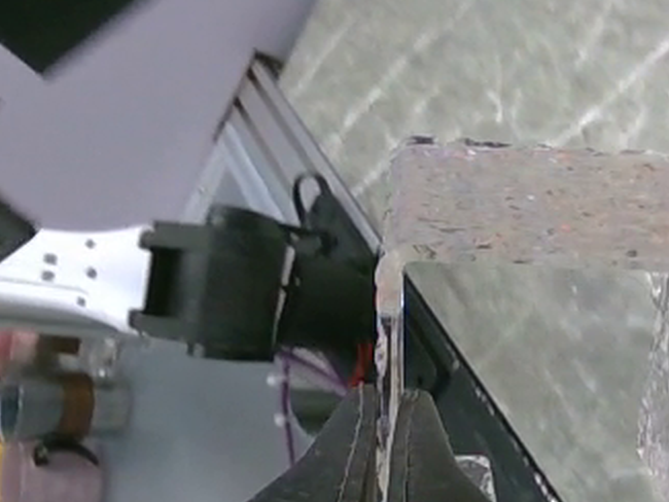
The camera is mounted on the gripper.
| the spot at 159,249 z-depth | 472 millimeters |
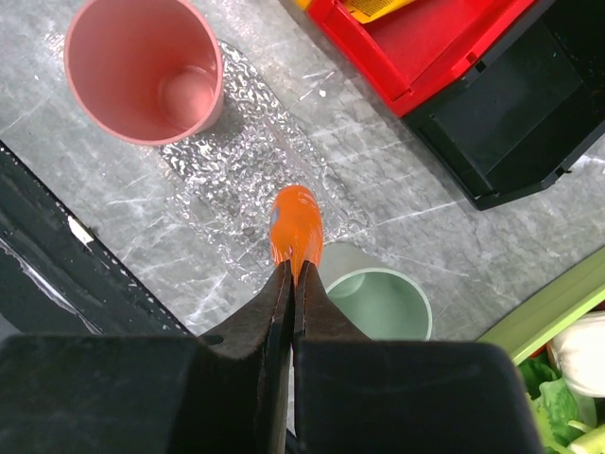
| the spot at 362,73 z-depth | 321 millimeters |
